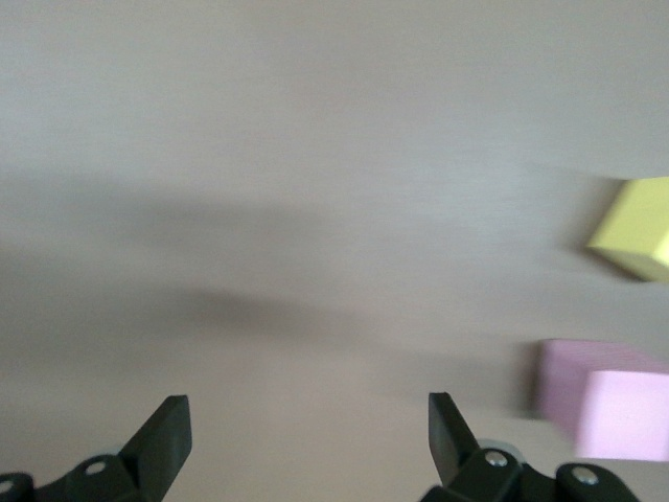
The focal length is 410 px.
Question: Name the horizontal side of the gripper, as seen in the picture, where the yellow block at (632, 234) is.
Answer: right

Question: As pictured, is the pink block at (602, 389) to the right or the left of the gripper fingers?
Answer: right

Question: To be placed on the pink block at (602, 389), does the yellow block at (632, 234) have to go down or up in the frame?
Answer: down

